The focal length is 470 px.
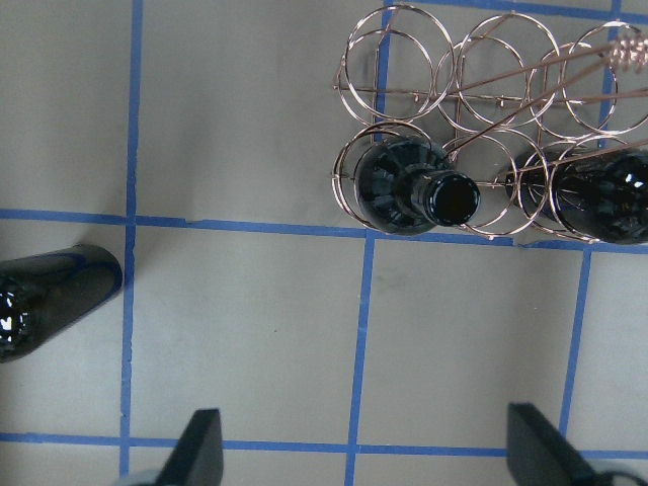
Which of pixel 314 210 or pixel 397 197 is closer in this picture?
pixel 397 197

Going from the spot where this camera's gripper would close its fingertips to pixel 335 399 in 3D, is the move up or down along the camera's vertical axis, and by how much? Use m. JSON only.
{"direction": "down", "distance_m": 0.112}

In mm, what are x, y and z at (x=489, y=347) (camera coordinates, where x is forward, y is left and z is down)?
(509, -173, 117)

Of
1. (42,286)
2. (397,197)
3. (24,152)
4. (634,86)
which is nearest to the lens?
(397,197)

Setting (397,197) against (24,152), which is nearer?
(397,197)

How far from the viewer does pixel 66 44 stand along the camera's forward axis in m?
0.447

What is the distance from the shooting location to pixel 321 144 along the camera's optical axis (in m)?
0.473

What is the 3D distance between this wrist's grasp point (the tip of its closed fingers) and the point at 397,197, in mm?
167

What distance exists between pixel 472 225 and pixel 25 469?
1.775 ft

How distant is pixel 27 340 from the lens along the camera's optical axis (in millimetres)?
318

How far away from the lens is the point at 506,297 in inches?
19.81

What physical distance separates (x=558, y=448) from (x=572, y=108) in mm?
456

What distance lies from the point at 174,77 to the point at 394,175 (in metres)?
0.272

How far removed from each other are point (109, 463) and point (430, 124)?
1.619ft

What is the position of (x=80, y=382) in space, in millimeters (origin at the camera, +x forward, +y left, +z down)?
(488, 261, 149)

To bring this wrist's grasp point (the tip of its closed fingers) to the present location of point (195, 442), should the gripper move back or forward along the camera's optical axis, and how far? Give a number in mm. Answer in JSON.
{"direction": "back", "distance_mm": 38}

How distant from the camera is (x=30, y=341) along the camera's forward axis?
0.320 metres

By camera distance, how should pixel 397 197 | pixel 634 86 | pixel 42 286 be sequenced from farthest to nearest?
pixel 634 86, pixel 42 286, pixel 397 197

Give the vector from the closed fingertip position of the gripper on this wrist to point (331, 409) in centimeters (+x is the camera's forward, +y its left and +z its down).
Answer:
(34.7, 0.9, 12.4)

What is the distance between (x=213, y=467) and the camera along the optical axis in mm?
134

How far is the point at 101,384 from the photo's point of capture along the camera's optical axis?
1.605 ft

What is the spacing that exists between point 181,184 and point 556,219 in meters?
0.347

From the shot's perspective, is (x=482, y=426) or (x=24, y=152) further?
(x=482, y=426)

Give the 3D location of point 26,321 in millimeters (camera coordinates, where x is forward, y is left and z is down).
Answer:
(315, 205, 55)

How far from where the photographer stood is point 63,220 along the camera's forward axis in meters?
0.468

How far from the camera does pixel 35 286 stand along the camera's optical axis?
33.3cm

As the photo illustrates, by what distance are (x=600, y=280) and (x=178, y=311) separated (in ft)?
1.485
